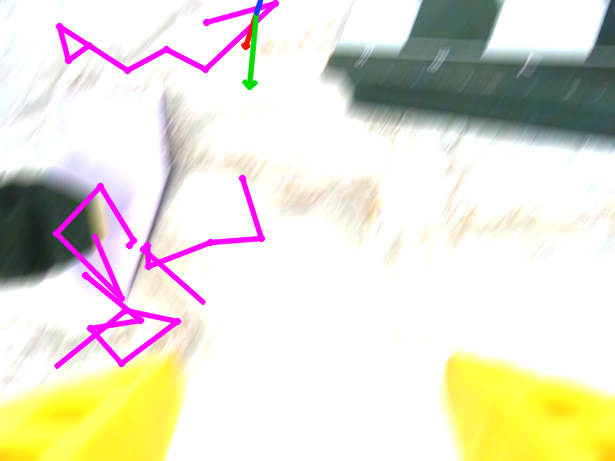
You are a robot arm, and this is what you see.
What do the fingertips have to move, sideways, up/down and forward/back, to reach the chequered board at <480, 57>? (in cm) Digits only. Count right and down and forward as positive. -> (7.8, -7.1, 11.7)
